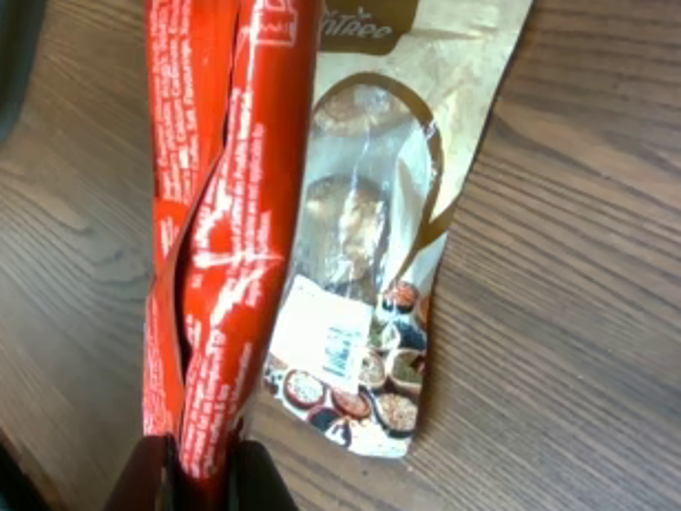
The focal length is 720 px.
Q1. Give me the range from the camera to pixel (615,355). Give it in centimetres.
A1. Approx. 28.1 centimetres.

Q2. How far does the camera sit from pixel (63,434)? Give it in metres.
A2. Approx. 0.487 metres.

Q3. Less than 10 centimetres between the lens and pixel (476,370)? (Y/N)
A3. N.

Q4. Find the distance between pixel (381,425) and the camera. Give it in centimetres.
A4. Approx. 31.2 centimetres.

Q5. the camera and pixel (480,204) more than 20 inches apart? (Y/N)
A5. N.

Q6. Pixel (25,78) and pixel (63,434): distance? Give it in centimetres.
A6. Approx. 26.7 centimetres.

